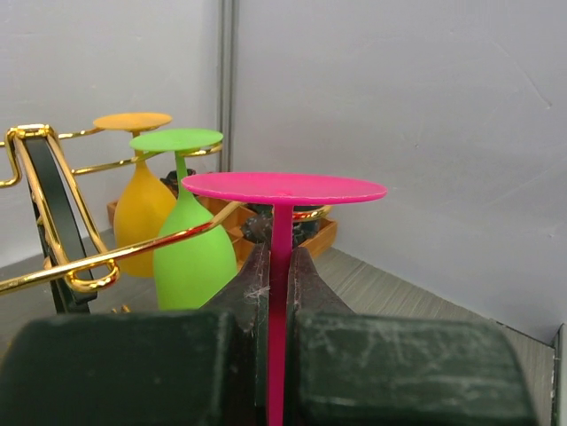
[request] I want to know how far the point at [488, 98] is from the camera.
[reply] Somewhere near 19.5 inches.
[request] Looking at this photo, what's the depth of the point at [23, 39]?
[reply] Its depth is about 18.8 inches.
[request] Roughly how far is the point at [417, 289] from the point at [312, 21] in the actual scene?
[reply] roughly 19.8 inches
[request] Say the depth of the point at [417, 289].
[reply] 22.5 inches or so.
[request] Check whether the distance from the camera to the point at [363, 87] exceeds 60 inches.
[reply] No.
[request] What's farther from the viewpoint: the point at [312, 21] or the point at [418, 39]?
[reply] Farther: the point at [312, 21]
